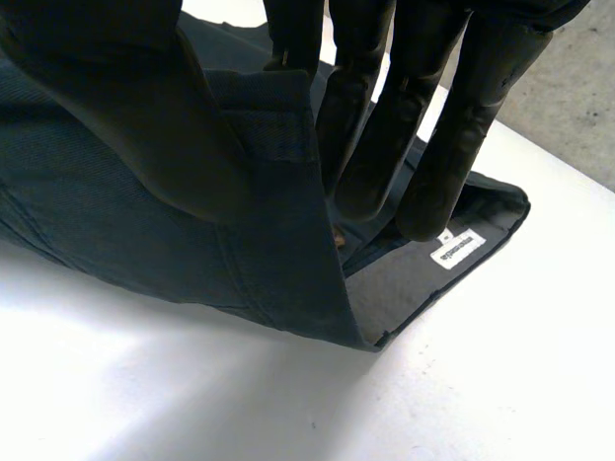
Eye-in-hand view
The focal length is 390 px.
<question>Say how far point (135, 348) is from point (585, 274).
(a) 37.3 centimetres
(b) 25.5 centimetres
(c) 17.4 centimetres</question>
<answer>a</answer>
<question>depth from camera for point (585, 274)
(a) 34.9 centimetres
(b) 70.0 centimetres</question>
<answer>a</answer>
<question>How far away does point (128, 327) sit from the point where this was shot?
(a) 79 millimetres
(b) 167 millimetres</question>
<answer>b</answer>
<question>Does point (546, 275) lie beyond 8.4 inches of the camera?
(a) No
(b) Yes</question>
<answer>b</answer>
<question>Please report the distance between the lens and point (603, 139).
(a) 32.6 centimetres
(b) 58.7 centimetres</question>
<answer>b</answer>
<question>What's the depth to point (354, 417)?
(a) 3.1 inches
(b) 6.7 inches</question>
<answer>b</answer>
